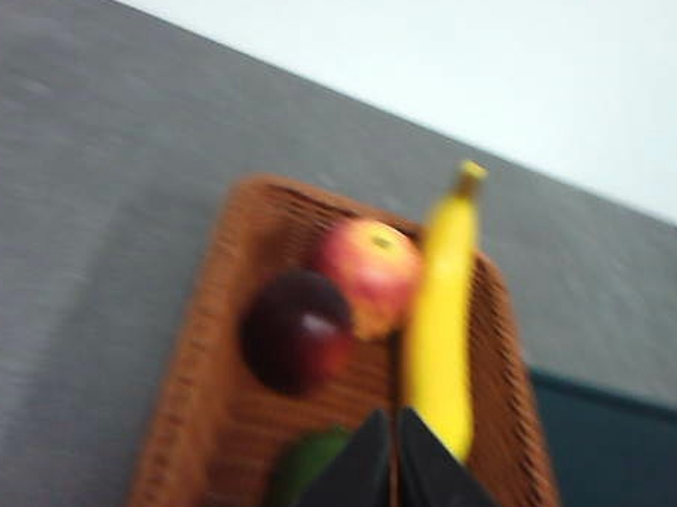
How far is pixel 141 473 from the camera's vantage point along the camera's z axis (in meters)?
0.265

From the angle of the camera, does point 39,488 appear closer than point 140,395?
Yes

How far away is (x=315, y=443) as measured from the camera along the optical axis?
0.306 m

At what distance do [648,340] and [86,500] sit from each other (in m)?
0.497

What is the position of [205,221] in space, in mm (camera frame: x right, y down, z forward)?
(-93, -22, 486)

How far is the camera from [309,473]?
292 millimetres

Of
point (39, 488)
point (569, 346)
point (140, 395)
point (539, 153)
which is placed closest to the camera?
point (39, 488)

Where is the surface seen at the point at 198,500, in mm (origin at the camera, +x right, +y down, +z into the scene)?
(-64, 114, 314)

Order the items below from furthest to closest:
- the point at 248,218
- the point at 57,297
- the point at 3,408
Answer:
the point at 248,218 → the point at 57,297 → the point at 3,408

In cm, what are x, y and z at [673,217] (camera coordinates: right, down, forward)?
(42.9, -4.7, 83.7)

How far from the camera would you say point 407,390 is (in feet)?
1.270

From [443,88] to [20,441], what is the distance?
566 millimetres

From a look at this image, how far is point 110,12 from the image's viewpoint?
67.9cm

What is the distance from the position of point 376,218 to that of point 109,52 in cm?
31.8

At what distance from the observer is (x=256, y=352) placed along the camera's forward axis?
1.205 feet

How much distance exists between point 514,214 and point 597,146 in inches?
6.97

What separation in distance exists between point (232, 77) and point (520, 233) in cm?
32.5

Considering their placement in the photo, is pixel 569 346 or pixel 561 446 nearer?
pixel 561 446

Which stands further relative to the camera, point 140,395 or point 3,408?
point 140,395

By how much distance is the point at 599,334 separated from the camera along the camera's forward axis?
0.579 metres

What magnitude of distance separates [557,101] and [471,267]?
368 mm

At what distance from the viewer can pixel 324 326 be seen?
357 mm

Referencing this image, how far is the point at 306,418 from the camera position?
37.6cm
